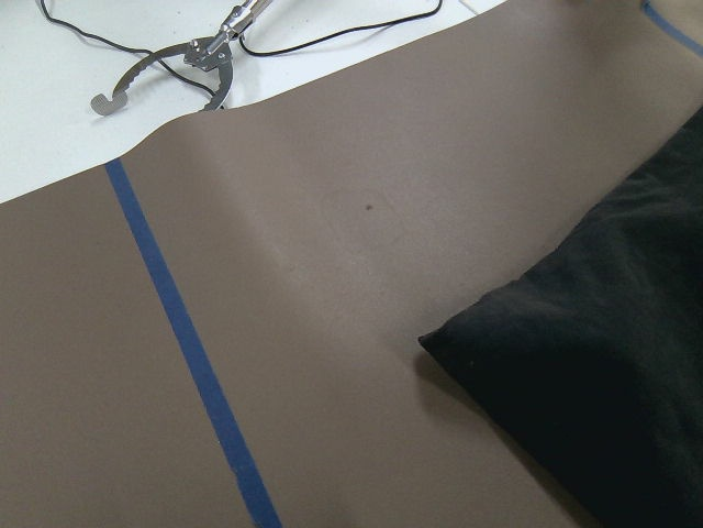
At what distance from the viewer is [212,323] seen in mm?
261

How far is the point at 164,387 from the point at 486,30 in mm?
333

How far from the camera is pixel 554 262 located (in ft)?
0.869

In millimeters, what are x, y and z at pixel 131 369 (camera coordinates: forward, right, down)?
(250, -108, 50)

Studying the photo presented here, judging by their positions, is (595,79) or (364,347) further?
(595,79)

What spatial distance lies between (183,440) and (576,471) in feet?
0.563

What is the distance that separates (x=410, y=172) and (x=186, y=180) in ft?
0.450

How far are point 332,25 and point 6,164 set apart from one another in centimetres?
36.0

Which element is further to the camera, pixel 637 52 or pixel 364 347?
pixel 637 52

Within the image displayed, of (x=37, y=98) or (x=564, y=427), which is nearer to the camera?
(x=564, y=427)

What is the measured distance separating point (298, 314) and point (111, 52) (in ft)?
1.494

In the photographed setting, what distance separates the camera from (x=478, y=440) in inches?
8.93

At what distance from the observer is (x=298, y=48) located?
55.0 cm

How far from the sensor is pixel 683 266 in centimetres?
26.5

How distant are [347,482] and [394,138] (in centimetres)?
20.8

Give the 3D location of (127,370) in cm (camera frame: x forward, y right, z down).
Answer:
(24.9, -10.9, 5.0)

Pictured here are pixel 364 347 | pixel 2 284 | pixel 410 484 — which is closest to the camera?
pixel 410 484

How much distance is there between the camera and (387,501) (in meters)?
0.215

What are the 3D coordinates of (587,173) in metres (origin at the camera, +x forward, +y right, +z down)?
(0.308, 0.142, -0.056)

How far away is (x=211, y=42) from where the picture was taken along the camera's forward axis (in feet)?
1.685

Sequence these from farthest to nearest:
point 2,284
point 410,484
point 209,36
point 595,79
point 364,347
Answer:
point 209,36, point 595,79, point 2,284, point 364,347, point 410,484

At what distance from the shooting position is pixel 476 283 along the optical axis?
0.886 ft

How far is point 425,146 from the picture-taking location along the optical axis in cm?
32.3
